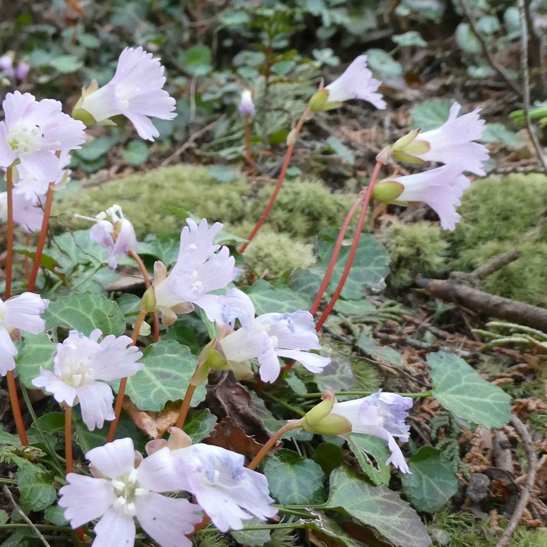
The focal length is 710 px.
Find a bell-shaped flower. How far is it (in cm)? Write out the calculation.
Pixel: (129, 502)
Opposite edges: (66, 479), (193, 527)
Size in the image = √((193 − 66)² + (527 − 479)²) = 136 px
Real size ≈ 5.6 cm
Distance from the camera = focal length × real size ÷ size in the image = 710 × 5.6 ÷ 136 = 29.2 cm
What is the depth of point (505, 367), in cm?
48.4
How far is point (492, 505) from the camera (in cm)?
40.7
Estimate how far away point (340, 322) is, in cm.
49.3
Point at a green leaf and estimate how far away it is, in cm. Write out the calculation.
Pixel: (378, 510)
Opposite edges: (330, 478), (430, 545)
Size in the image = √((430 − 330)² + (545 − 478)²) = 120 px
Real size ≈ 6.0 cm
Distance from the camera = focal length × real size ÷ size in the image = 710 × 6.0 ÷ 120 = 35.5 cm
